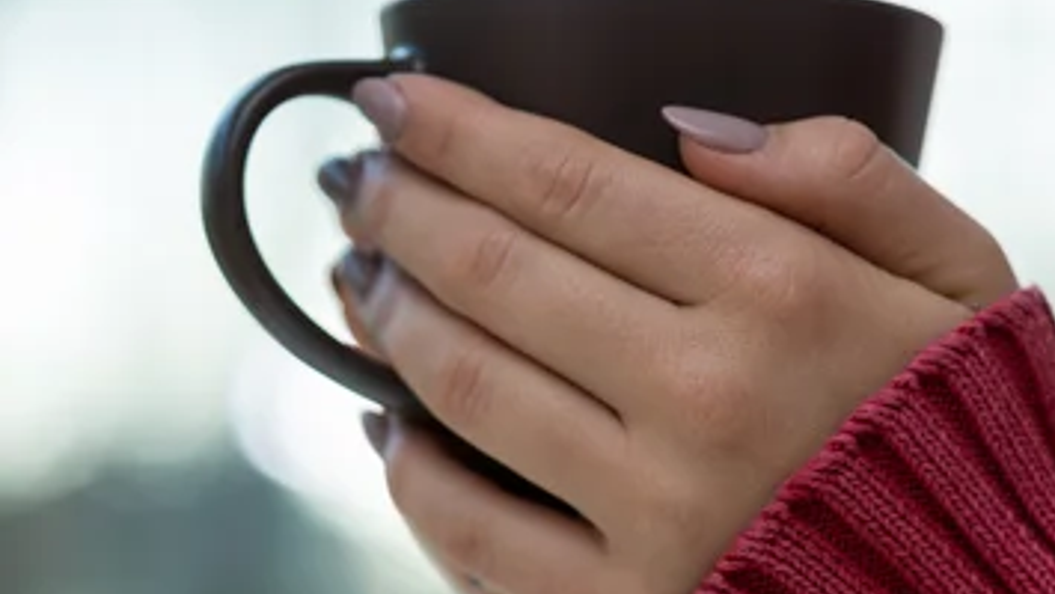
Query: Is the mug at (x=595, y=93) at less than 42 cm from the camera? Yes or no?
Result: No.
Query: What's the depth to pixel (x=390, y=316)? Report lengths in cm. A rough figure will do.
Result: 60 cm.
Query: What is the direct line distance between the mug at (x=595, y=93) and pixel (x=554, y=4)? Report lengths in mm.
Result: 20 mm.
